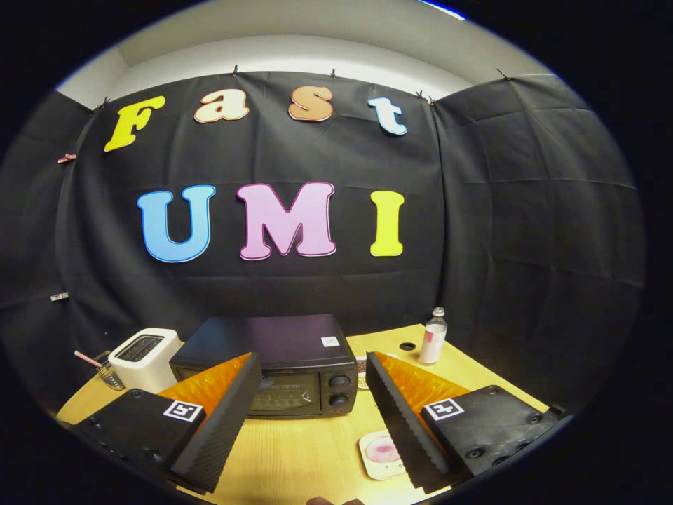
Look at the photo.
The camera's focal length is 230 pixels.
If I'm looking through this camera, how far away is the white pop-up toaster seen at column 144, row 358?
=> roughly 0.290 m
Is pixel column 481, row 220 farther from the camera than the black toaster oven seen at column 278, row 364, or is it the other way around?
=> pixel column 481, row 220
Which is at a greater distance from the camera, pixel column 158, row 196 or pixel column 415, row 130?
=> pixel column 415, row 130
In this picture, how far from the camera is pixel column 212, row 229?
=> roughly 0.743 m
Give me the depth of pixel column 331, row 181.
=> roughly 0.885 m
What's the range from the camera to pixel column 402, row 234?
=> roughly 1.007 m
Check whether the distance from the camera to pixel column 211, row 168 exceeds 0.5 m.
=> yes
